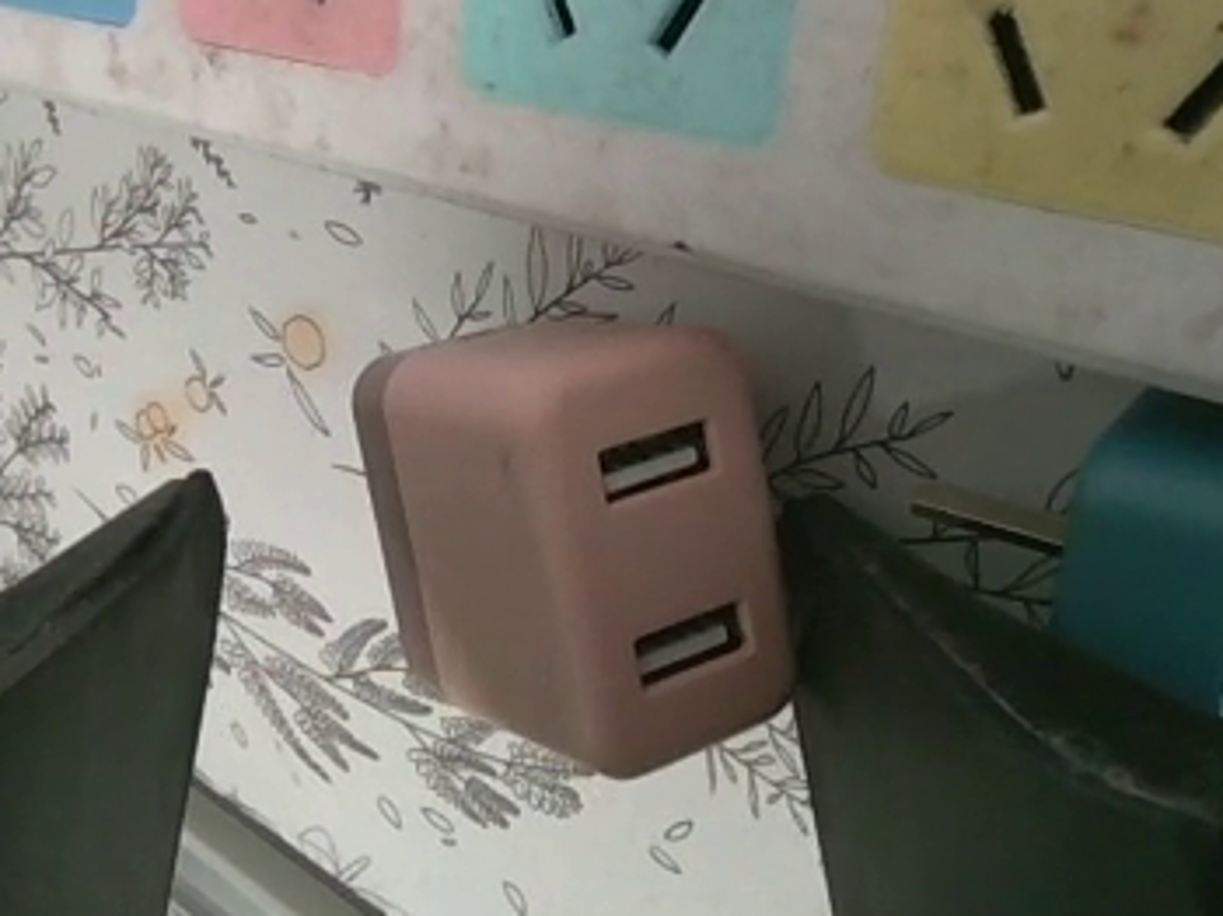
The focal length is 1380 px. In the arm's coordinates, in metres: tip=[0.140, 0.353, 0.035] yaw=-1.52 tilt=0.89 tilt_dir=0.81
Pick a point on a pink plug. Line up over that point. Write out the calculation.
Pink plug: pixel (578, 536)
Where the gripper would land: (497, 524)
Error right in the image ≈ 0.017 m
Error up in the image ≈ 0.006 m
Image right, in the arm's axes = (cos(yaw), sin(yaw)) = (cos(-1.52), sin(-1.52)) = (0.051, -0.999)
Image up, in the arm's axes = (-sin(yaw), cos(yaw)) = (0.999, 0.051)
Move = error right × image right + error up × image up = 0.017 × (0.051, -0.999) + 0.006 × (0.999, 0.051) = (0.007, -0.017) m
Target = tip + move = (0.140, 0.353) + (0.007, -0.017) = (0.147, 0.336) m
Length of the move = √(0.007² + (-0.017)²) = 0.018 m
Already lined up (within 0.02 m)? 0.018 < 0.02, so yes
